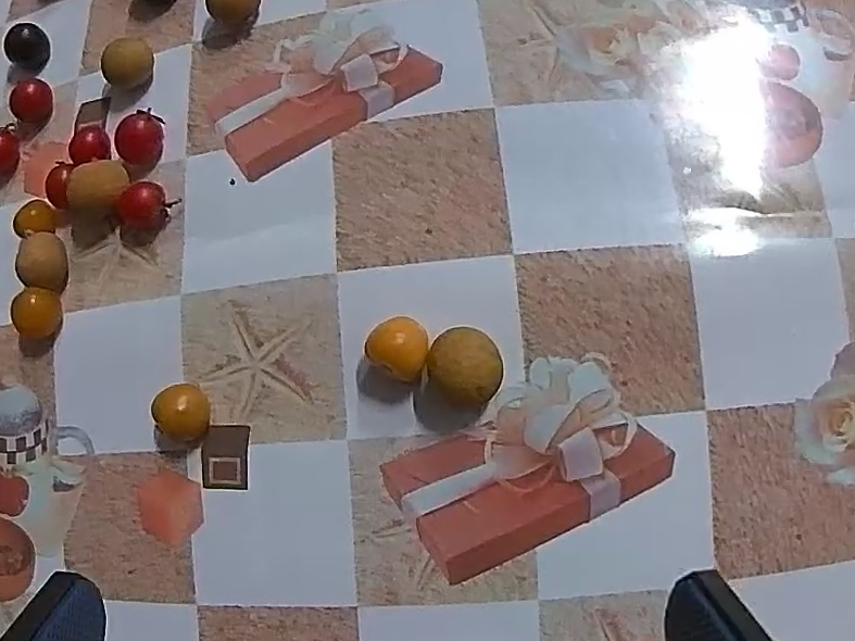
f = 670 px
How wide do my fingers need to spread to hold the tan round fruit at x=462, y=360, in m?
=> approximately 0.027 meters
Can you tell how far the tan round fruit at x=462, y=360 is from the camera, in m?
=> approximately 0.220 meters
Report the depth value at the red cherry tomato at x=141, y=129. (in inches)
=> approximately 10.3 inches
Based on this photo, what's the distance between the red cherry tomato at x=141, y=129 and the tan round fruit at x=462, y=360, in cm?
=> approximately 17.1 centimeters
